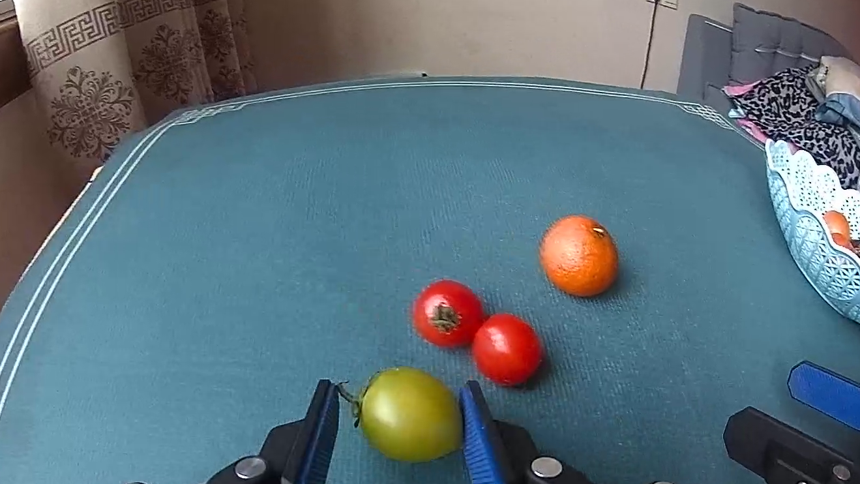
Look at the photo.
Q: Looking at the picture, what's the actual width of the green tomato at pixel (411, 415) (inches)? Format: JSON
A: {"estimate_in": 1}
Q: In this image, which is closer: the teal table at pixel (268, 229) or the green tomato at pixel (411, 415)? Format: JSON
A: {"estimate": "green tomato"}
